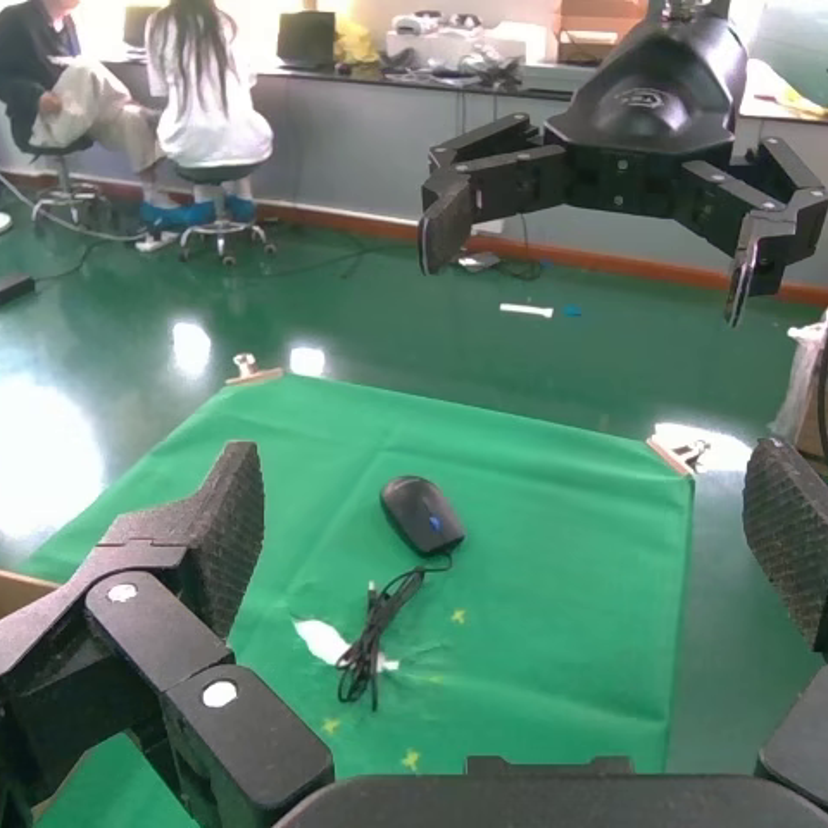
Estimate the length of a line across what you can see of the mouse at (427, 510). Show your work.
Physical size: about 6.2 cm
Opposite edges: (397, 532), (446, 497)
Size in pixels = sqrt((446 - 397)^2 + (532 - 497)^2) = 60 px
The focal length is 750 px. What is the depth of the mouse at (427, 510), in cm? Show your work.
Depth = focal length * physical size / size in pixels = 750 * 6.2 / 60 = 77.5 cm
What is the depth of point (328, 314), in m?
3.15
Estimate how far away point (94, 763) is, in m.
0.54
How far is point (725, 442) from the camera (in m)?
2.39
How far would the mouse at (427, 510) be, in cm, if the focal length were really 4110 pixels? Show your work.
Depth = focal length * physical size / size in pixels = 4110 * 6.2 / 60 = 424.7 cm
